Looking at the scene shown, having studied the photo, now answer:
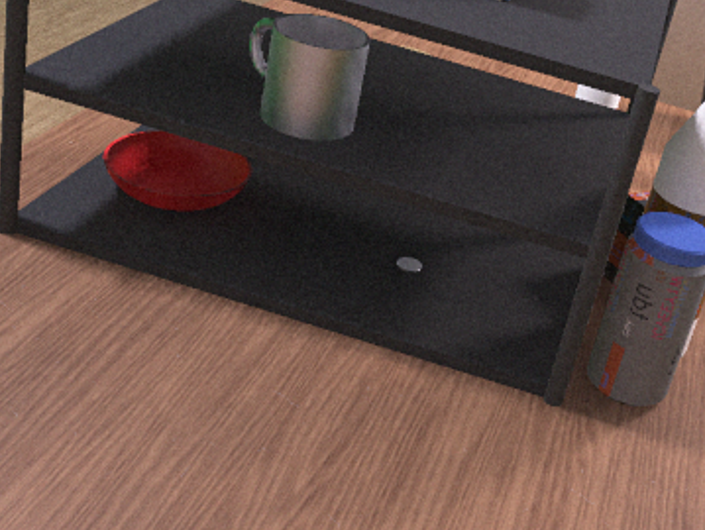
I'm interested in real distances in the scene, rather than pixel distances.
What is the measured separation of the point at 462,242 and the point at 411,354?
0.191 m

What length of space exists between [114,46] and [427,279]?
13.50 inches

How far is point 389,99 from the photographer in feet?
3.306

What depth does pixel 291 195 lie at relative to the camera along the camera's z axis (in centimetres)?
110.4

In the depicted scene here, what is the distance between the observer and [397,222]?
1.091 metres

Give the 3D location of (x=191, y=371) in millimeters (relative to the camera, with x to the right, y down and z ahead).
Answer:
(-118, 79, 865)

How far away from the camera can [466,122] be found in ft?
3.254

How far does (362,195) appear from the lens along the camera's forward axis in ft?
3.703

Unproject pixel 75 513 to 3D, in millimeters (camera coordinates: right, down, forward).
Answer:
(-168, 151, 730)

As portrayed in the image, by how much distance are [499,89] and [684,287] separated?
0.324 metres

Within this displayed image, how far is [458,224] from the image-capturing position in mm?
1109

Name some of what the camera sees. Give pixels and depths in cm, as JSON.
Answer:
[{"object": "bowl", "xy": [175, 171], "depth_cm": 109.6}, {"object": "mug", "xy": [311, 75], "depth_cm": 87.6}]

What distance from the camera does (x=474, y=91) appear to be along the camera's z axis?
3.485 ft

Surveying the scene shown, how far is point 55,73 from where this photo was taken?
0.930 metres
